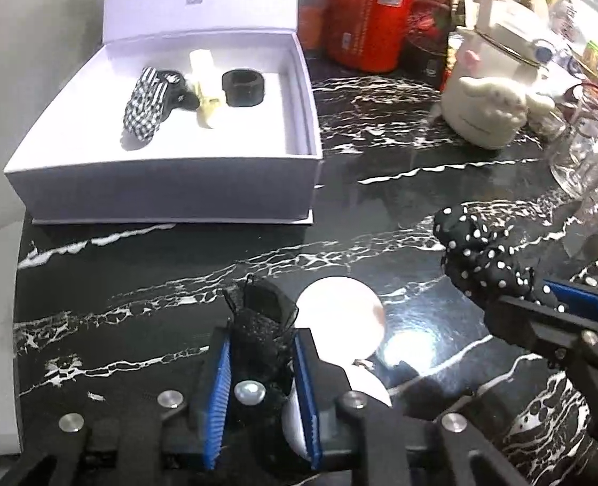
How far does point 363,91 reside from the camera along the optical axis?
1.165 feet

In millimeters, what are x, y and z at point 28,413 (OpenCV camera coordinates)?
(-161, 105, 127)

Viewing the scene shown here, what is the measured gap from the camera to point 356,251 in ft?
0.730

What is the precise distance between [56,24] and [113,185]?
0.420m

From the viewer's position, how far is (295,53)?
0.297 meters

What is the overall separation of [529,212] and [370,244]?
0.640ft

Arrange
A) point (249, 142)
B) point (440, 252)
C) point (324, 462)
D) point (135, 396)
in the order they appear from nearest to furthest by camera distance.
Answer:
point (324, 462)
point (135, 396)
point (440, 252)
point (249, 142)

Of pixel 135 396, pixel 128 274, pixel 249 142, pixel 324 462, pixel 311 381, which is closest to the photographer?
pixel 324 462

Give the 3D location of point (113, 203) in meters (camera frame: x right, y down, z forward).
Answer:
(-0.126, -0.028, 0.198)

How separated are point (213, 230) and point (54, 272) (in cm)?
12.2

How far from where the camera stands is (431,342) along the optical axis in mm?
190

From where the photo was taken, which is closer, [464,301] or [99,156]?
[464,301]

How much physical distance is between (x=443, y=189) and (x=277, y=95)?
19.2cm

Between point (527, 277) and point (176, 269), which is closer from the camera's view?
point (527, 277)

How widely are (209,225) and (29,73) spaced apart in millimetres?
487

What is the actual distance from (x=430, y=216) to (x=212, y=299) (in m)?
0.178

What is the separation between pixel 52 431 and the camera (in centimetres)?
5.3

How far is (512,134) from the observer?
28.4cm

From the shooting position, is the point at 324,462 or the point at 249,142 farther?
the point at 249,142

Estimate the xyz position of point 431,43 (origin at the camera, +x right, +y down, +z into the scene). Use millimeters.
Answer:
(184, -263, 353)

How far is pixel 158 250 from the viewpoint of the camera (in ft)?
0.675

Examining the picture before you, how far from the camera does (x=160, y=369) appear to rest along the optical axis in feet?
0.531

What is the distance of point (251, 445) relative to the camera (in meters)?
0.145
